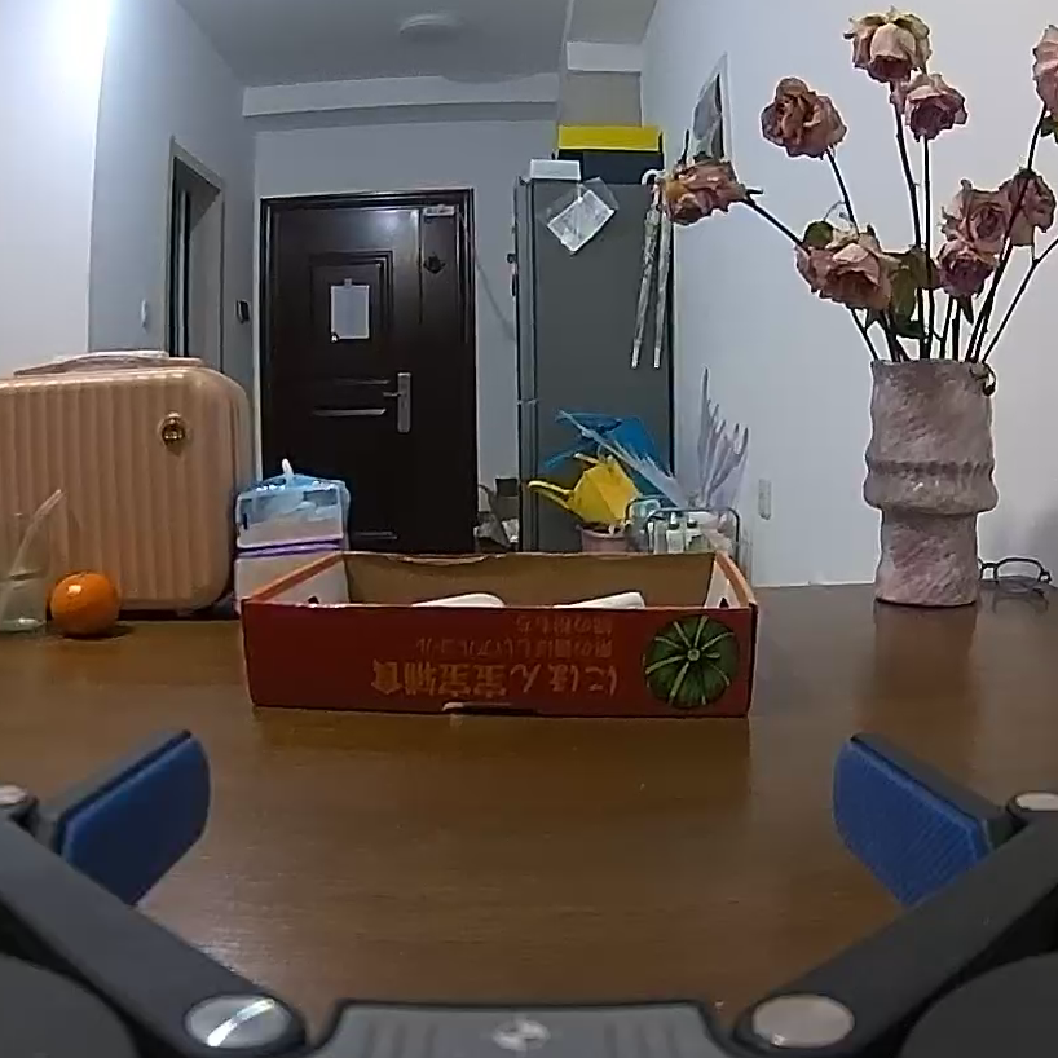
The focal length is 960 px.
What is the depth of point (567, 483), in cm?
331.4
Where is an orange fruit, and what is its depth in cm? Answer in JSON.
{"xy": [86, 598], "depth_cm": 78.1}
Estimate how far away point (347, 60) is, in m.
4.365
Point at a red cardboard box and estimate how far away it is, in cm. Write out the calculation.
Location: (338, 633)
Edges: (242, 635), (754, 635)
Apparent span = 754 - 242 = 512 px
True span ≈ 32.1 cm
Depth = focal length × true span / apparent span = 960 × 32.1 / 512 = 60.2 cm
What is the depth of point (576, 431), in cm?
329.6
